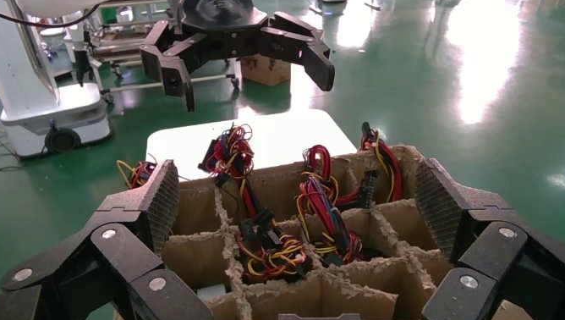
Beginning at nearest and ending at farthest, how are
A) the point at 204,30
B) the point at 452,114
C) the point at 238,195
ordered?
the point at 204,30 < the point at 238,195 < the point at 452,114

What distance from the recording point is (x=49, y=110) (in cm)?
228.5

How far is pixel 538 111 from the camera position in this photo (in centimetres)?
291.5

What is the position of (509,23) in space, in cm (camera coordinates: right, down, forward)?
(299.3, -180.4, 487.3)

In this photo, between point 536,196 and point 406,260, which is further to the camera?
point 536,196

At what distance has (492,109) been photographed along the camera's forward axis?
9.663ft

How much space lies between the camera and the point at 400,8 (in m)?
5.661

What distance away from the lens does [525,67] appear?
11.966 feet

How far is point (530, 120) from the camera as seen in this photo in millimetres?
2786

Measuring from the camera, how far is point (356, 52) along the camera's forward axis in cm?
406.3

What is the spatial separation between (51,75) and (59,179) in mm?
704

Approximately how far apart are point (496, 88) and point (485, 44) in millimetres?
1247

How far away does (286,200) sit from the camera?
0.518m

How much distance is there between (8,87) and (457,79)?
351.4 cm

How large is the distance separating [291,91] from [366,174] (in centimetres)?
286.6

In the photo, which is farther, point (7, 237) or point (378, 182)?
point (7, 237)

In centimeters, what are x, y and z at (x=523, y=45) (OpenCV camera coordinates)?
(270.5, -129.1, 416.8)

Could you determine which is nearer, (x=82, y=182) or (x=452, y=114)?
(x=82, y=182)

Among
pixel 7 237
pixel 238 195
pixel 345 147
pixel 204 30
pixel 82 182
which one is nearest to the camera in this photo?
pixel 204 30

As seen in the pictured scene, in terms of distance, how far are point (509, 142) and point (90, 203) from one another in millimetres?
2721

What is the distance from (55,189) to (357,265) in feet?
7.628

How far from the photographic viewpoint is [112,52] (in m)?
3.087

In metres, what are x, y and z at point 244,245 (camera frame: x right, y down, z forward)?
(-0.041, 0.092, 0.400)
